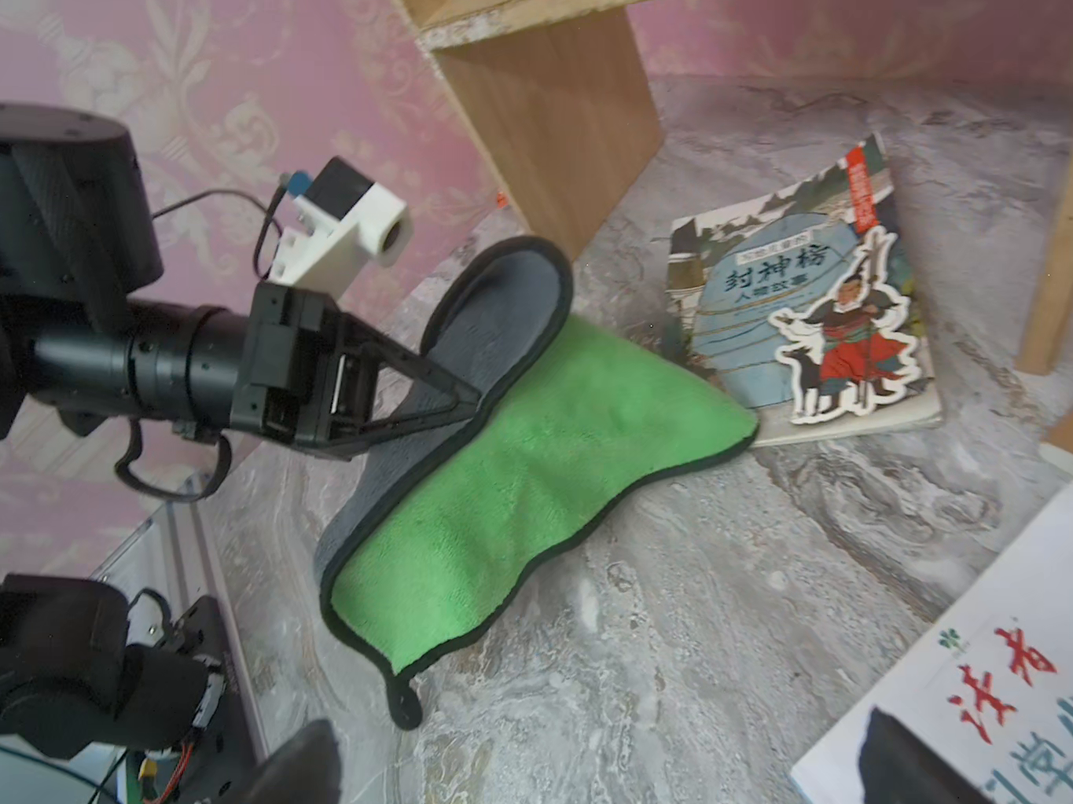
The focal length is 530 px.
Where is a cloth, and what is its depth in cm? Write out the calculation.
Position in the image: (538, 483)
Edge pixels: (319, 599), (626, 339)
Span in the image = sqrt((626 - 319)^2 + (599 - 339)^2) = 402 px
Actual span ≈ 21.9 cm
Distance from the camera = focal length * actual span / span in the image = 530 * 21.9 / 402 = 28.9 cm
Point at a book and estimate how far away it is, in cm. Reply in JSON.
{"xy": [809, 311], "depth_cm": 36.5}
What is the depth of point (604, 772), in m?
0.28
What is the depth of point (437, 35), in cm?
35.7
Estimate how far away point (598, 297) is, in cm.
48.8
